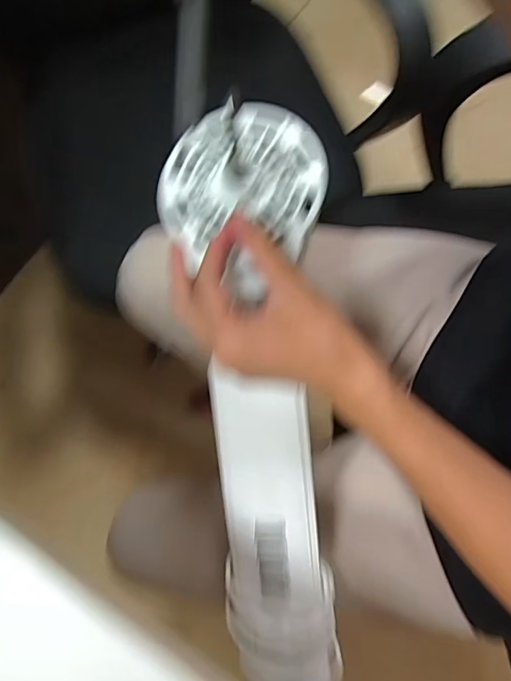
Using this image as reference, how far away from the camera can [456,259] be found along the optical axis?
445 millimetres

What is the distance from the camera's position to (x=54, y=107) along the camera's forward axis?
721 mm

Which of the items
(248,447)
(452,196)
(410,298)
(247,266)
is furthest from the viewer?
(452,196)

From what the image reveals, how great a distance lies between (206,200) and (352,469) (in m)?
0.27

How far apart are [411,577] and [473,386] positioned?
18.1 centimetres

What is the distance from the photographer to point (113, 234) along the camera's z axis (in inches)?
33.74

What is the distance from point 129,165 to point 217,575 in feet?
2.15

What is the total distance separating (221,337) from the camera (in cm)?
28.5

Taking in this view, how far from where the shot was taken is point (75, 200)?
2.651ft

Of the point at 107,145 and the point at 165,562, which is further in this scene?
the point at 107,145

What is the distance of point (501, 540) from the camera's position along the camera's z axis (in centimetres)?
28.3

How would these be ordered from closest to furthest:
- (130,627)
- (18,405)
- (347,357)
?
(130,627) → (347,357) → (18,405)

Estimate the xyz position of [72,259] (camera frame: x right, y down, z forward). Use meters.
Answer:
(-0.351, -0.155, 0.862)

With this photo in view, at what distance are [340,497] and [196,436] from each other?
0.72 meters

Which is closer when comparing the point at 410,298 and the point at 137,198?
the point at 410,298

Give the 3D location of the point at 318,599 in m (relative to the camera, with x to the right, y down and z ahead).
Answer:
(0.051, 0.208, 0.363)

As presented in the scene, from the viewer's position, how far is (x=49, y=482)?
0.99 m

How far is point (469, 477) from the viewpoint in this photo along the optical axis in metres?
0.29

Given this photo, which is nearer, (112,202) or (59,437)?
(112,202)

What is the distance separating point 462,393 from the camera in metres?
0.36

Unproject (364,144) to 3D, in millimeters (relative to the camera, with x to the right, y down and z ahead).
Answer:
(171, -307, 726)

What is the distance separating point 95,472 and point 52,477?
91 millimetres

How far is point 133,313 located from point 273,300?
299 mm
